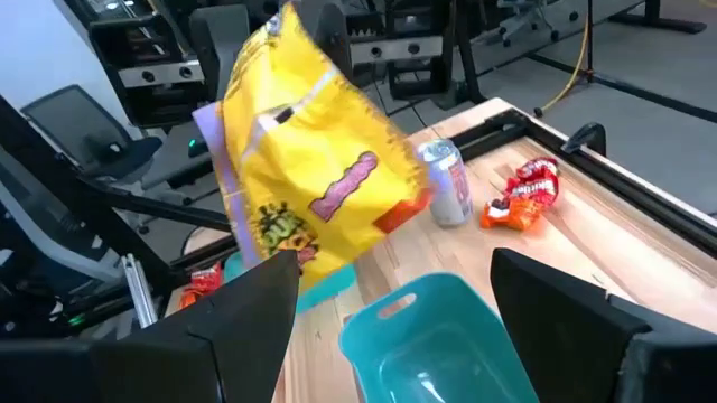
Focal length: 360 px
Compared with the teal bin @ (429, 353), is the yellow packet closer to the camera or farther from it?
closer
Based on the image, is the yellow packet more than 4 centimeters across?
yes
